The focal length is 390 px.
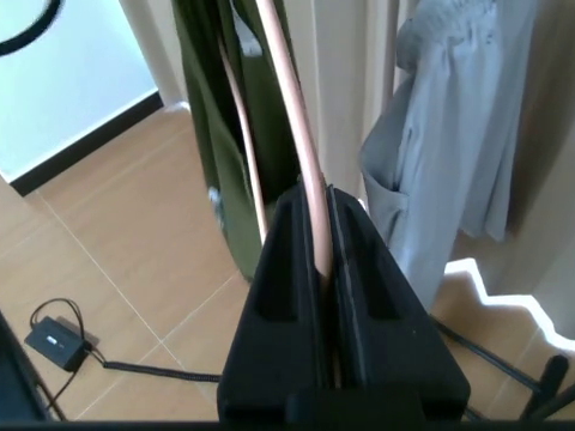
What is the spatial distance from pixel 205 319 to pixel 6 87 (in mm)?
1185

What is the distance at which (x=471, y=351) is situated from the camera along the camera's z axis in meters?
1.016

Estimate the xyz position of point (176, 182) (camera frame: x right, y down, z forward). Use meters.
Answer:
(-0.441, -0.131, 1.553)

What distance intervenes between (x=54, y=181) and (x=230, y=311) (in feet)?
3.555

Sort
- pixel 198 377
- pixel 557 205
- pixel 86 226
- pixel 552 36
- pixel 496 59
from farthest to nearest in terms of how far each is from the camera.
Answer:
pixel 86 226, pixel 198 377, pixel 557 205, pixel 552 36, pixel 496 59

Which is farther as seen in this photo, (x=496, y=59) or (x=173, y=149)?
(x=173, y=149)

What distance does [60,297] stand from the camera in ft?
4.442

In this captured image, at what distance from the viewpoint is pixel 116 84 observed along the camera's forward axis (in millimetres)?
1744

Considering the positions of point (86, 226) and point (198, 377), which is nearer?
point (198, 377)

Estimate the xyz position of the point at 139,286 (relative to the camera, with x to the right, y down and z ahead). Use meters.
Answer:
(-0.504, 0.244, 1.323)

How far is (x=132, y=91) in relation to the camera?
1805 mm

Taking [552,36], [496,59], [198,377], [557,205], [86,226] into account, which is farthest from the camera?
[86,226]

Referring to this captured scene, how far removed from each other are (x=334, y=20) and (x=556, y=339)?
3.149 ft

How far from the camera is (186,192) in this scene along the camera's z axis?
4.982 ft

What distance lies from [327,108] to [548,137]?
1.550ft

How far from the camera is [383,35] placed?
2.545 feet

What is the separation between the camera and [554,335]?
1.000m

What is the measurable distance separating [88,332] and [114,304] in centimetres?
11.4

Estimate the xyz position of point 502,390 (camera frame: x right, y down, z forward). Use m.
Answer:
(0.534, 0.436, 0.952)

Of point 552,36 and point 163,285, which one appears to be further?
point 163,285

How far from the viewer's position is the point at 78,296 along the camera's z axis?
1.345 m

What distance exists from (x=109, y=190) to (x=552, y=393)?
1623 mm

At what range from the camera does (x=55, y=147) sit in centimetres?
172.5
